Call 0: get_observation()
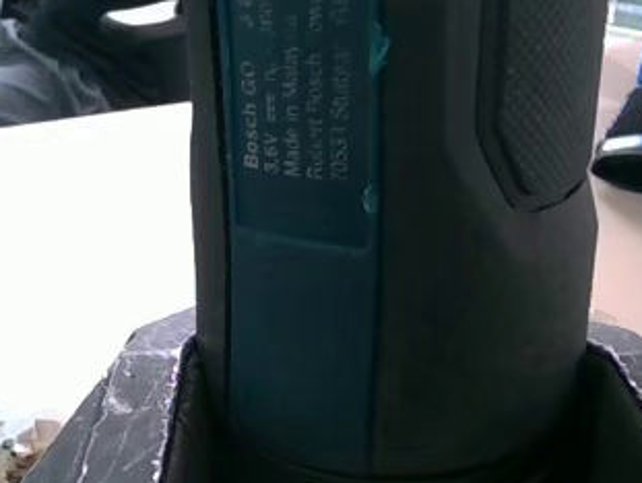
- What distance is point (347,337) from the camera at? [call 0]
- 0.068 m
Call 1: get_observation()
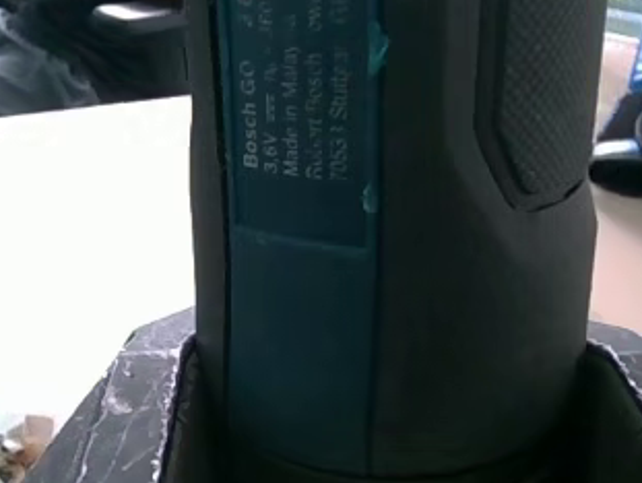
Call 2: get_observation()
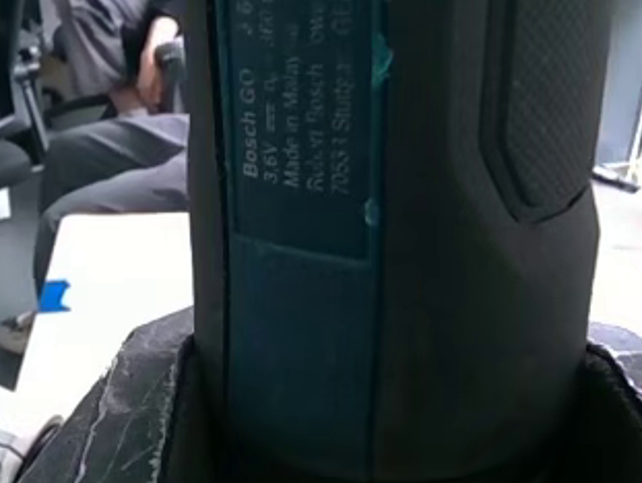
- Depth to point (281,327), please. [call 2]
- 0.067 m
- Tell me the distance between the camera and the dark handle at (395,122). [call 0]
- 0.061 m
